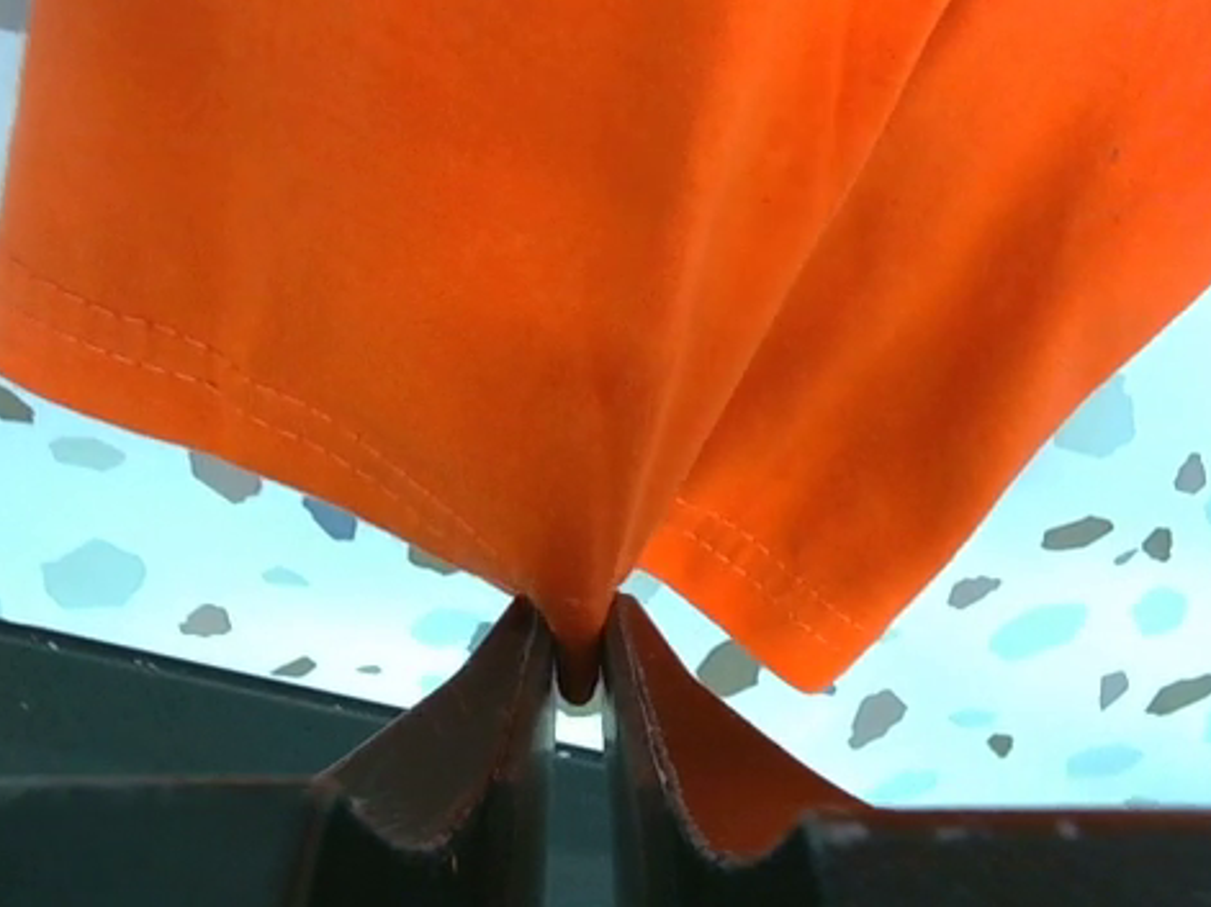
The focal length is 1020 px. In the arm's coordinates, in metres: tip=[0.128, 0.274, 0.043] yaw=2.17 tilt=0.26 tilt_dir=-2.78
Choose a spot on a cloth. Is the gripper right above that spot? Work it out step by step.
Cloth: pixel (592, 222)
Going straight down, the gripper lands at: (573, 581)
Offset right in the image ≈ 0.004 m
Offset up in the image ≈ 0.053 m
Image right, in the arm's axes = (cos(yaw), sin(yaw)) = (cos(2.17), sin(2.17)) = (-0.564, 0.826)
Image up, in the arm's axes = (-sin(yaw), cos(yaw)) = (-0.826, -0.564)
Move = offset right · image right + offset up · image up = 0.004 · (-0.564, 0.826) + 0.053 · (-0.826, -0.564) = (-0.046, -0.027) m
Target = tip + move = (0.128, 0.274) + (-0.046, -0.027) = (0.082, 0.247) m
Distance to move = √((-0.046)² + (-0.027)²) = 0.053 m
Lined up (within 0.02 m)? 0.053 ≥ 0.02, so no
